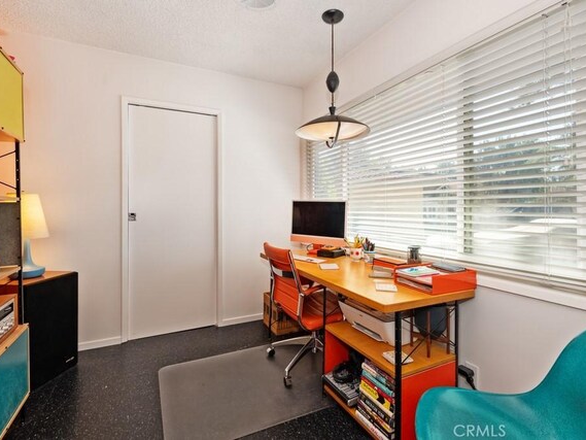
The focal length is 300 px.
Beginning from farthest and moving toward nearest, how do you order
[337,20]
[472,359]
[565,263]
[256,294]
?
[256,294]
[337,20]
[472,359]
[565,263]

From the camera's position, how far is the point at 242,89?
3226 mm

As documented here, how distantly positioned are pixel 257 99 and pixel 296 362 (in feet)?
8.54

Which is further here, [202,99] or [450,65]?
[202,99]

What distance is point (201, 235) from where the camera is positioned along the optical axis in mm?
3094

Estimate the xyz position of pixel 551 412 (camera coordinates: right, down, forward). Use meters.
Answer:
(0.91, 0.68, 1.05)

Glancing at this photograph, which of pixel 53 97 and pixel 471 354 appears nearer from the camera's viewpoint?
pixel 471 354

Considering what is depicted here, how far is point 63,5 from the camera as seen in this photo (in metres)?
2.12

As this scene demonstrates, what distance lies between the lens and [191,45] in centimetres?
263

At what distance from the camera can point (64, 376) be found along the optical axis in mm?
2214

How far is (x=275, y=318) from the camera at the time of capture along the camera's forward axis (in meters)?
2.89

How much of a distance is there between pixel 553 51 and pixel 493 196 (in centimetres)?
69

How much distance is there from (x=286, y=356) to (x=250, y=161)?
6.38 ft

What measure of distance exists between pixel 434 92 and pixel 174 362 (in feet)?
8.89

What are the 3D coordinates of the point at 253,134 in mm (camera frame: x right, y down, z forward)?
(-416, -918, 3288)

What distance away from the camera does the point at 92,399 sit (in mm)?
1958

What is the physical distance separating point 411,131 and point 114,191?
8.26 ft

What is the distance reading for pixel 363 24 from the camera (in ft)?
7.51

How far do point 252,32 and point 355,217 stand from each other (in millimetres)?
1753

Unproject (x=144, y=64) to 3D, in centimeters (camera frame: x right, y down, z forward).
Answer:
(-135, -142, 283)

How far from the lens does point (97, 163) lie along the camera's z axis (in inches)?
106

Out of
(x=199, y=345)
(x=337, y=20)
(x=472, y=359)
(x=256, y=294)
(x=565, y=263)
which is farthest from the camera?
(x=256, y=294)

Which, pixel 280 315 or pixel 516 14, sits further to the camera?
pixel 280 315
